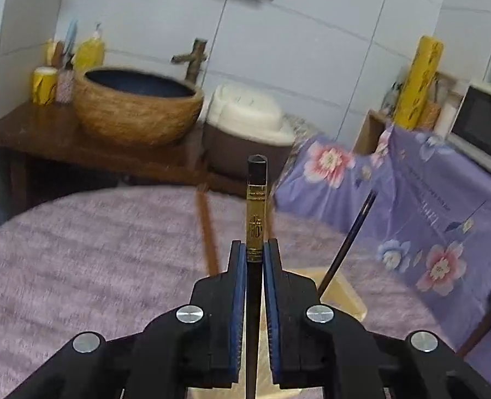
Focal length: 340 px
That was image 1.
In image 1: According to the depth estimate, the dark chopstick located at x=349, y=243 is 335 millimeters from the camera.
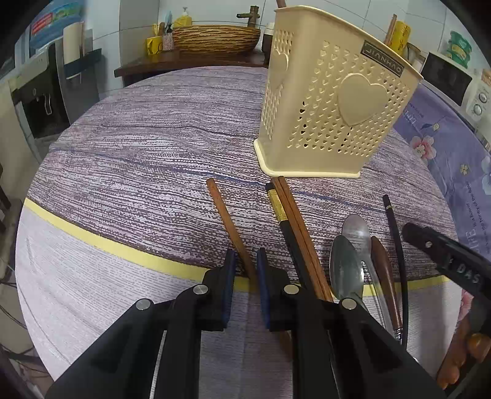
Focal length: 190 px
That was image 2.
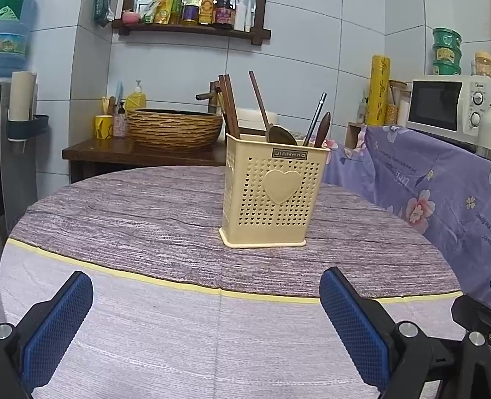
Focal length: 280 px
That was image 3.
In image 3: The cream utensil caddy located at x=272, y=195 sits 389 millimeters from the camera.
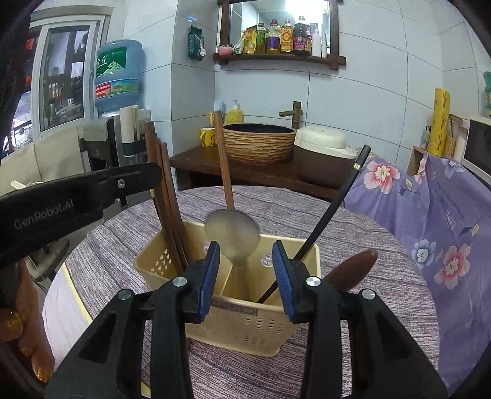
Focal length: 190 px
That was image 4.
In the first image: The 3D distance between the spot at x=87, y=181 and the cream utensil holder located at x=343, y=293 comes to 860 millimeters.
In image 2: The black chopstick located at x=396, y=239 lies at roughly 153 millimeters from the camera.
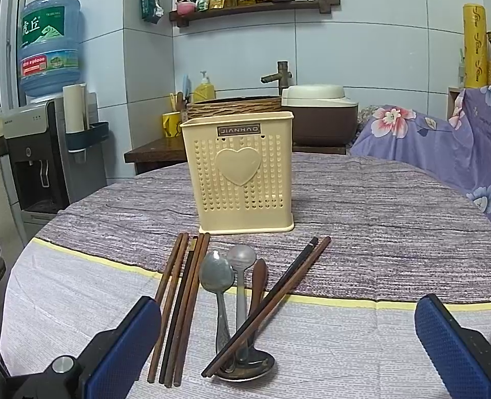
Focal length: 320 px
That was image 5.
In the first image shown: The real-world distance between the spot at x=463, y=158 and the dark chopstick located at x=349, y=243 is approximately 762 millimeters.
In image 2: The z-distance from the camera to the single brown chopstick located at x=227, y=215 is 148 millimeters.
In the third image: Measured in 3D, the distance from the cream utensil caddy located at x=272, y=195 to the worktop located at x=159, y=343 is 243 millimeters.
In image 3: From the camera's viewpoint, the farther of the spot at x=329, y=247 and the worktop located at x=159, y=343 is the spot at x=329, y=247.
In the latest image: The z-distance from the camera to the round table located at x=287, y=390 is 193 millimeters.
